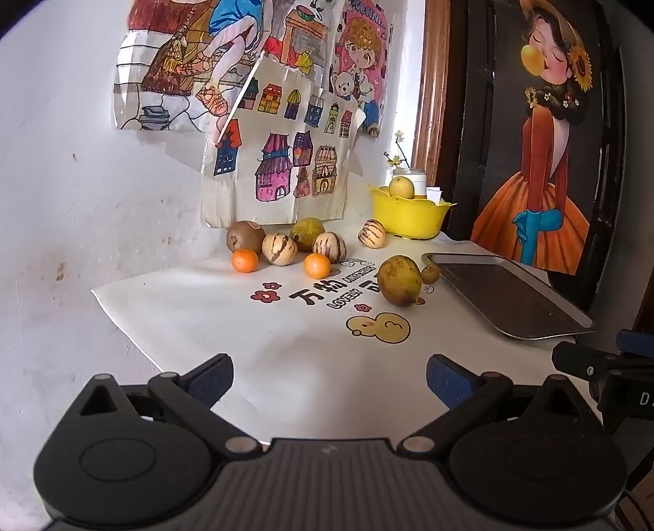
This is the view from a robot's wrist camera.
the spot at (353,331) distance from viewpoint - 281 mm
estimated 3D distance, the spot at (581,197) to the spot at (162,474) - 1428 mm
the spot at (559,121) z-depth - 790 mm
